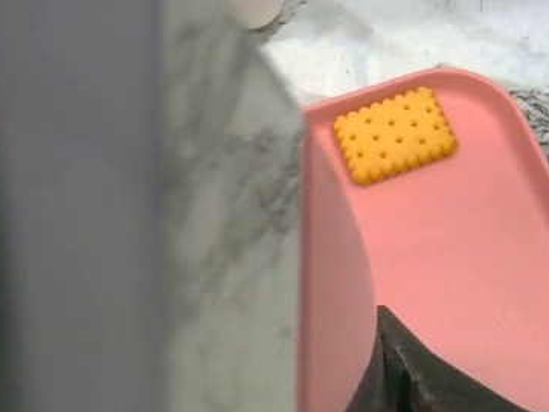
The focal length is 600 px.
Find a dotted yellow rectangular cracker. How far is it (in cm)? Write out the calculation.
Position in the image: (395, 133)
Endpoints: (342, 154), (445, 116)
Size in the image = √((445 - 342)² + (154 - 116)²) = 110 px
True size ≈ 4.7 cm
Depth = focal length · true size / size in the image = 600 · 4.7 / 110 = 25.6 cm
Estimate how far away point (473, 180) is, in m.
0.26
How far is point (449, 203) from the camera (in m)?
0.25
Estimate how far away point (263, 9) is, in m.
0.27
